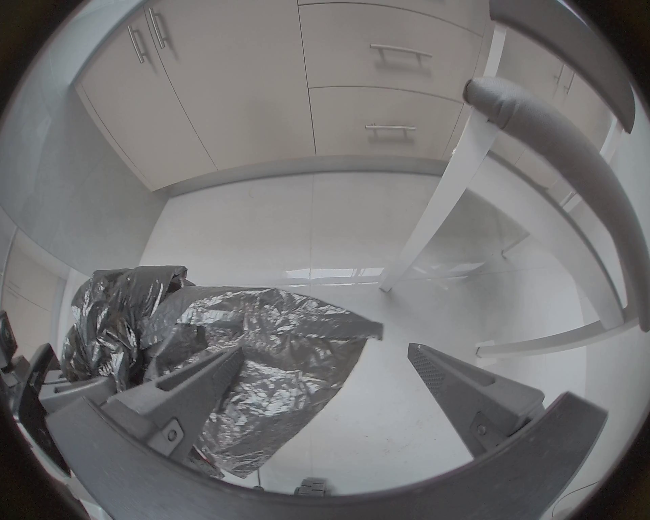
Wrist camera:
Of the spot at (220, 271) and the spot at (382, 402), which sits deeper in the scene?
=> The spot at (220, 271)
Of the two, the spot at (449, 390) and the spot at (235, 121), which is closest to the camera?
=> The spot at (449, 390)
What's the camera depth reading for the spot at (323, 149)? Use cm. Round it. Spell it out.
=> Fifty-one centimetres
Along the viewing direction, how far away is the spot at (398, 210)? Use cm. Round it. Spell it out.
=> Fifty-six centimetres
What is the true 3D distance from the spot at (398, 210) to the spot at (235, 121)? Use cm. Round it. Spell it out.
=> Fifty-nine centimetres
What's the z-distance of the spot at (431, 220) from the camera? Use cm. Round it. Spell it out.
=> Nineteen centimetres
How far is the spot at (449, 390) away from the spot at (323, 149)? Use cm. Round it. Spell it out.
=> Sixty-two centimetres
Roughly how far is the spot at (382, 402) from the spot at (431, 220) in the actual scene? Use cm. Round it. Spell it out.
=> Forty centimetres
